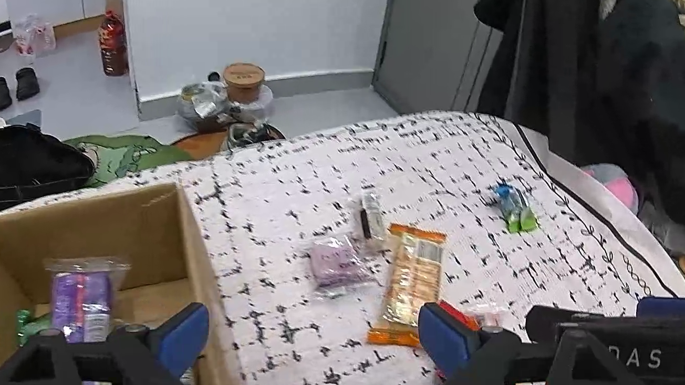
Prompt: Taking error as where the robot ended minus where it should be, in image x increasing rightward: if it should be at the orange cracker pack but ended at the blue-green candy at 515,207, is the error positive or negative?
Response: positive

Prompt: Suppose a straight sweep across the picture passes the orange cracker pack and then the bottle at 114,44. Does it end on the left or right side?
Response: left

Prompt: If the small purple packet at 333,263 were shoved sideways into the blue-green candy at 515,207, which side of the small purple packet at 333,263 would take the hit, right or left, as the camera sees it?
Response: right

Prompt: Going sideways from the right border of the picture to the small purple packet at 333,263, would the path cross the bottle at 114,44's horizontal position?
Response: no

Prompt: In a depth visualization where nearer surfaces are drawn brighter, which would appear brighter, the bottle at 114,44 or the orange cracker pack?
Response: the orange cracker pack

